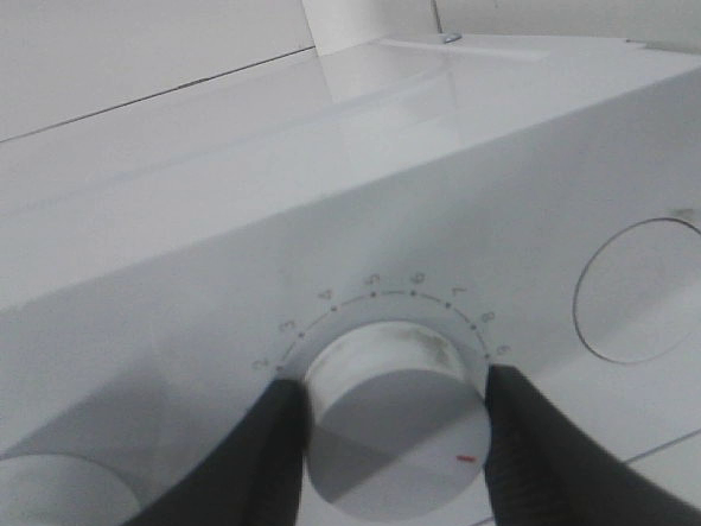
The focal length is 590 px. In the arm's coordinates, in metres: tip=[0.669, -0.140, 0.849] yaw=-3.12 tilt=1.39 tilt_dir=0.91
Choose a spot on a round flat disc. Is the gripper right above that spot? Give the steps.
Round flat disc: at (647, 291)
Spot straight below the gripper: (380, 418)
Gap right in the image ≈ -0.009 m (as if seen from straight overhead; perspective puts the point's pixel right of the landing spot)
Gap up in the image ≈ -0.002 m
Image right, in the arm's axes = (cos(yaw), sin(yaw)) = (cos(-3.12), sin(-3.12)) = (-1.000, -0.022)
Image up, in the arm's axes = (-sin(yaw), cos(yaw)) = (0.022, -1.000)
Move = gap right × image right + gap up × image up = -0.009 × (-1.000, -0.022) + (-0.002) × (0.022, -1.000) = (0.009, 0.002) m
Target = tip + move = (0.669, -0.140) + (0.009, 0.002) = (0.678, -0.138) m
Distance to move = √(0.009² + 0.002²) = 0.009 m
Lined up (within 0.02 m)? 0.009 < 0.02, so yes
